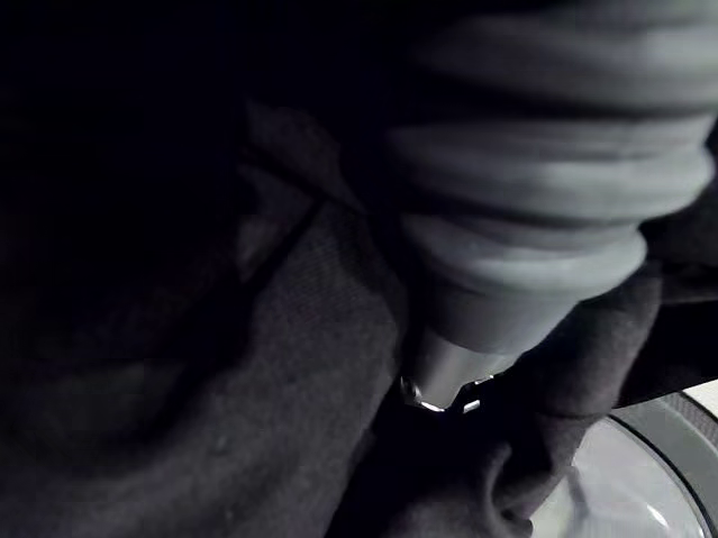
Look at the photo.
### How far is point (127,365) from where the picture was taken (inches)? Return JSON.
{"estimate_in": 2.8}

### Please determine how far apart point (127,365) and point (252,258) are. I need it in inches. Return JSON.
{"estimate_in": 1.3}

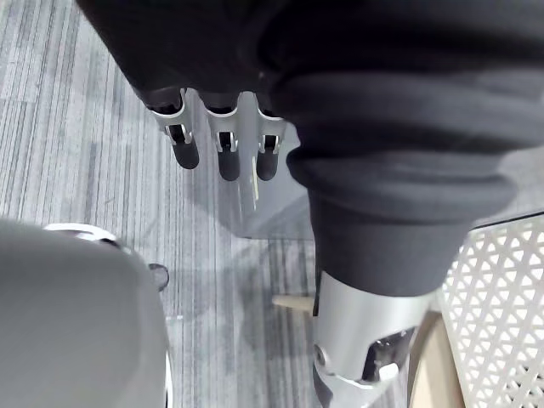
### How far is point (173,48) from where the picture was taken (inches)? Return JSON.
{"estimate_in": 2.7}

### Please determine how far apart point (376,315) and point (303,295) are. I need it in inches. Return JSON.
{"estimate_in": 23.7}

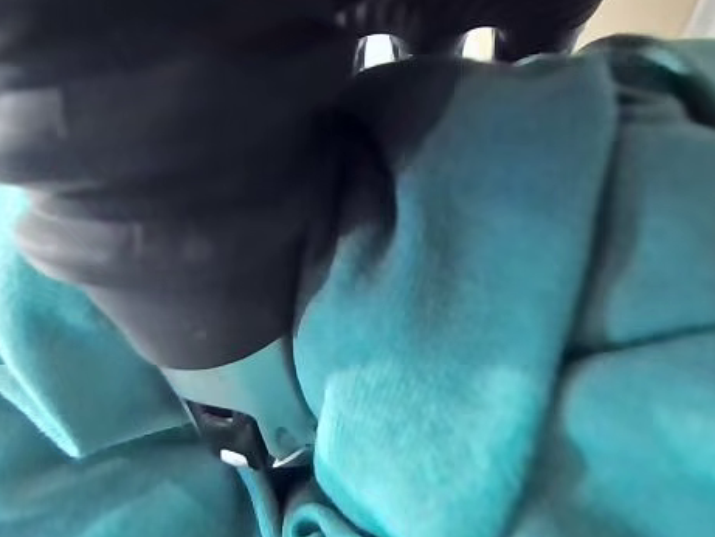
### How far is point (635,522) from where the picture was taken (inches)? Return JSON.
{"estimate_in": 2.2}

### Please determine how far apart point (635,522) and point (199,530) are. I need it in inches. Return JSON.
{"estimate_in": 2.6}

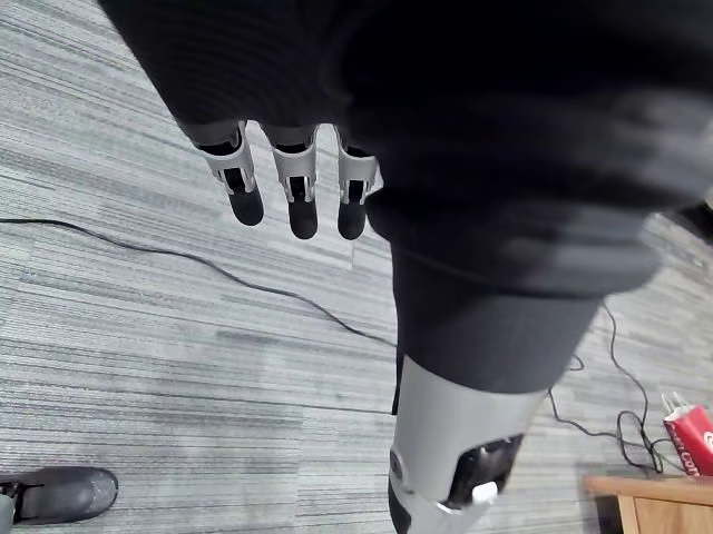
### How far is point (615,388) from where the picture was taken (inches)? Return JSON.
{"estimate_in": 43.1}

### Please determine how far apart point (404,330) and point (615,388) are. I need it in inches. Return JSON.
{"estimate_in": 53.2}

